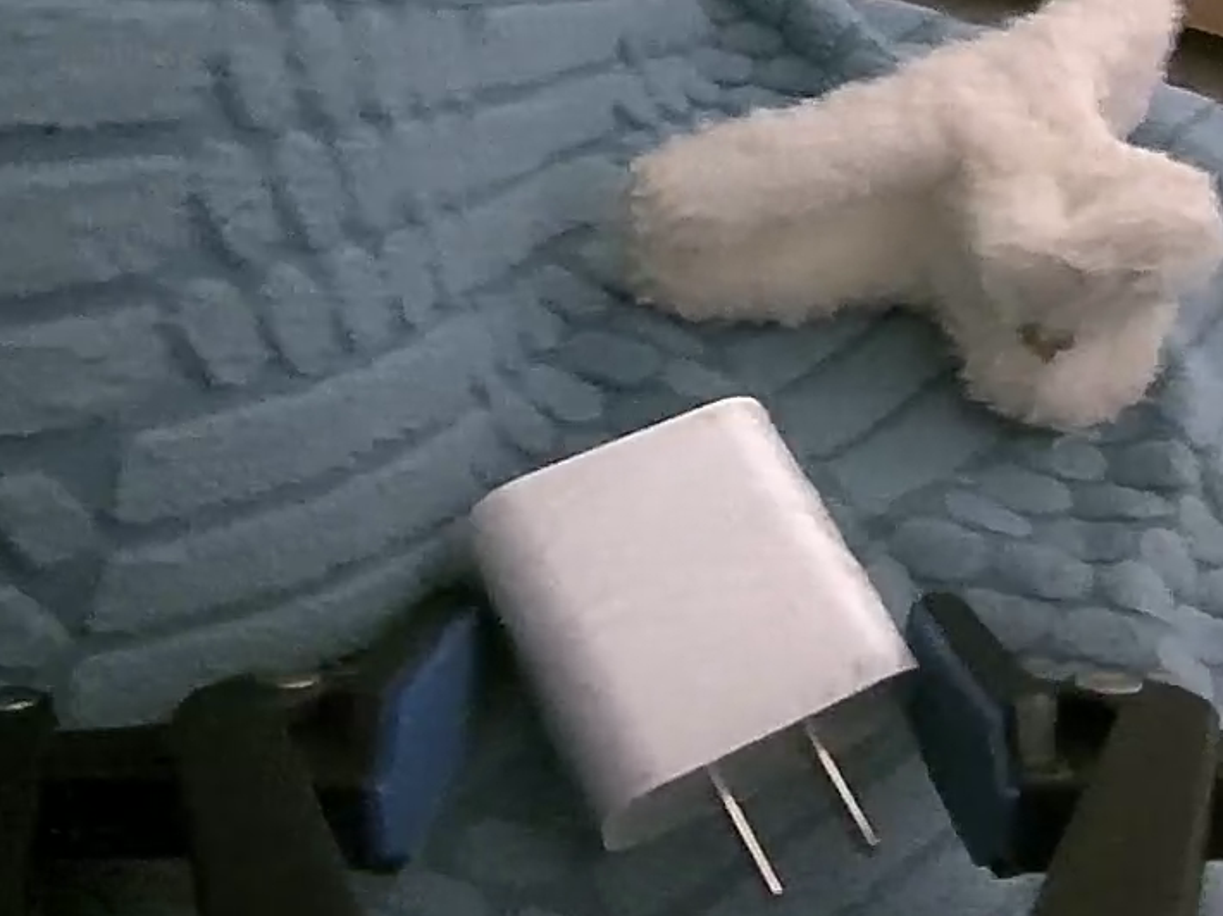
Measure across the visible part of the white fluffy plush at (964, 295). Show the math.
True size ≈ 5.4 cm
Endpoints: (877, 75), (1014, 420)
Apparent size = sqrt((1014 - 877)^2 + (420 - 75)^2) = 371 px
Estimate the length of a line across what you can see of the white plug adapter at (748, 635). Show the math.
True size ≈ 3.9 cm
Endpoints: (550, 733), (867, 577)
Apparent size = sqrt((867 - 550)^2 + (733 - 577)^2) = 353 px
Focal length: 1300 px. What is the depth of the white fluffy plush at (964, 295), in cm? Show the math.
Distance from the camera = focal length * true size / apparent size = 1300 * 5.4 / 371 = 18.9 cm
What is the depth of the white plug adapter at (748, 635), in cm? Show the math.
Distance from the camera = focal length * true size / apparent size = 1300 * 3.9 / 353 = 14.4 cm
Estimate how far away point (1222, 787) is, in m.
0.10
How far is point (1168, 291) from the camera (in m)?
0.17
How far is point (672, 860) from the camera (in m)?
0.15
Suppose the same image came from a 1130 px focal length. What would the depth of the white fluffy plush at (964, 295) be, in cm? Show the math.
Distance from the camera = focal length * true size / apparent size = 1130 * 5.4 / 371 = 16.4 cm
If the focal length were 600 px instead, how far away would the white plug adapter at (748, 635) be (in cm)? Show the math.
Distance from the camera = focal length * true size / apparent size = 600 * 3.9 / 353 = 6.6 cm
